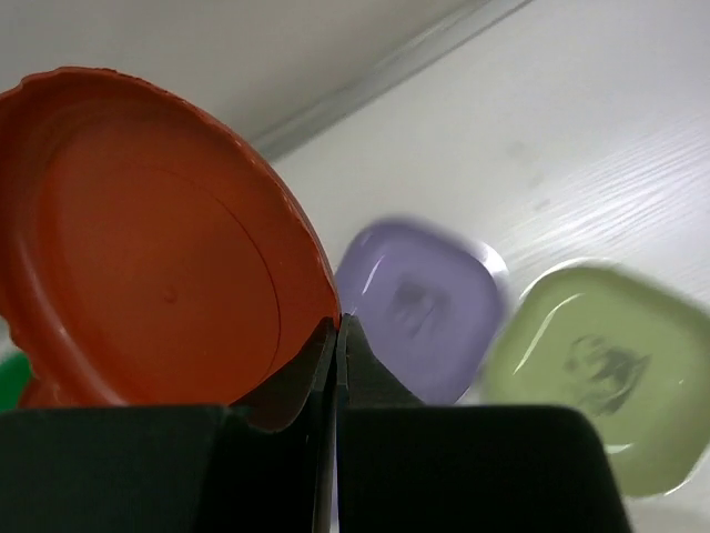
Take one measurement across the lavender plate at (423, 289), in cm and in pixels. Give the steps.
Actual size ≈ 14.3 cm
Opposite edges: (341, 266), (491, 341)
Size in the image = √((491 - 341)² + (341 - 266)²) = 168 px
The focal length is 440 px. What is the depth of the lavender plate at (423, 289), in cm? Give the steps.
Distance from the camera = focal length · actual size / size in the image = 440 · 14.3 / 168 = 37.5 cm
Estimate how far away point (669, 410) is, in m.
0.307
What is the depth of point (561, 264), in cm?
35.1
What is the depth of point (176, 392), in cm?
19.1
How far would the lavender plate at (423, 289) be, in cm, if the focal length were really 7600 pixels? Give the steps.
Distance from the camera = focal length · actual size / size in the image = 7600 · 14.3 / 168 = 646.9 cm
